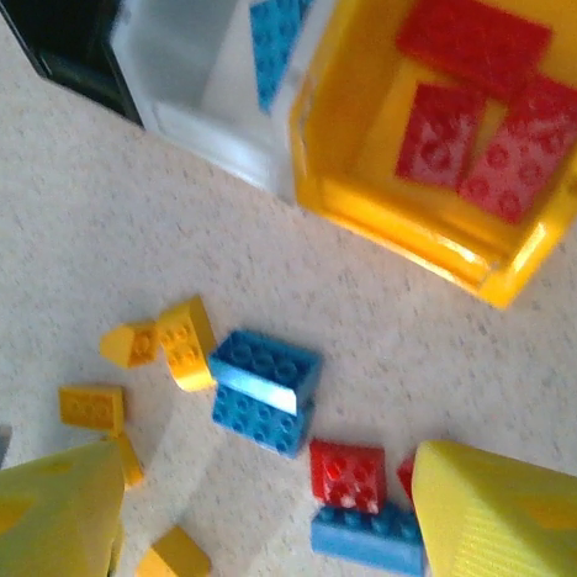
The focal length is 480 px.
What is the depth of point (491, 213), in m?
0.24
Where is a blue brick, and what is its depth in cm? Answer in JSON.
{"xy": [275, 372], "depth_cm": 29.1}
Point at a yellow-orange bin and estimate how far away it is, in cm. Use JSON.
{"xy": [351, 109], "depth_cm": 24.3}
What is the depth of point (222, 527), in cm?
35.1
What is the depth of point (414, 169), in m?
0.25
